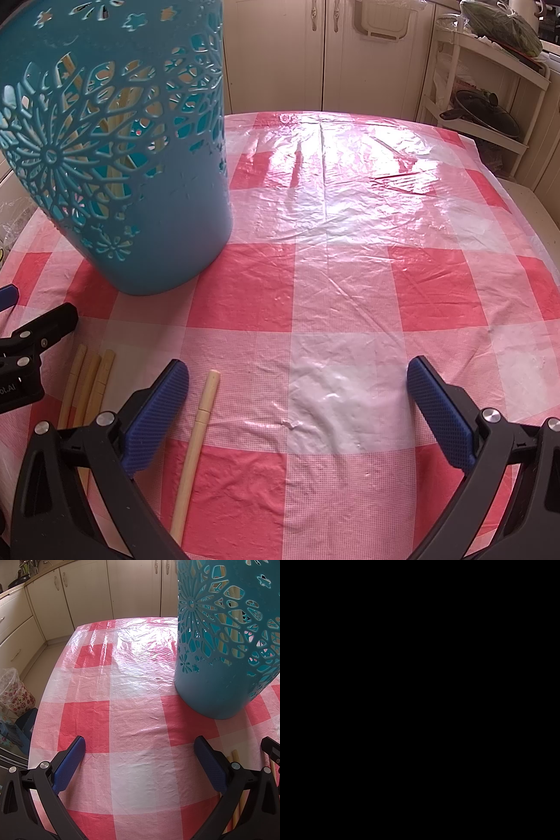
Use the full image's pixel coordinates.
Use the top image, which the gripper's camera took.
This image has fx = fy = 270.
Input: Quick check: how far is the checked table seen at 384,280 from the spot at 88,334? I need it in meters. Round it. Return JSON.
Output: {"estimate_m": 0.18}
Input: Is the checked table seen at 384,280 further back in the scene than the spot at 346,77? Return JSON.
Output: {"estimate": false}
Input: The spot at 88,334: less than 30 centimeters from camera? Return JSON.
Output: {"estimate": true}
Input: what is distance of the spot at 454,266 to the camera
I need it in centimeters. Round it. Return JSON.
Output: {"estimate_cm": 14}
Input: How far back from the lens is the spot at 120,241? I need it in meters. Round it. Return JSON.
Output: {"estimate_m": 0.10}
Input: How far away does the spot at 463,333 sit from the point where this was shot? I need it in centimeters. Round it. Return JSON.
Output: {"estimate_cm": 11}
